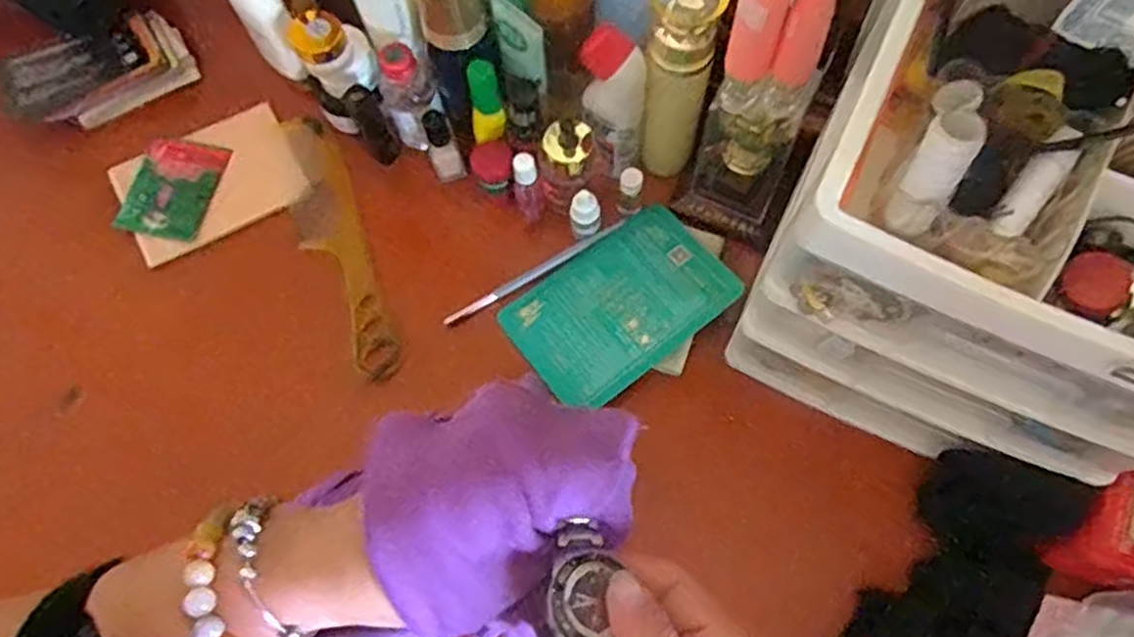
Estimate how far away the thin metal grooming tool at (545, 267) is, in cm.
54.1
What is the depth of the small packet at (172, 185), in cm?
55.4
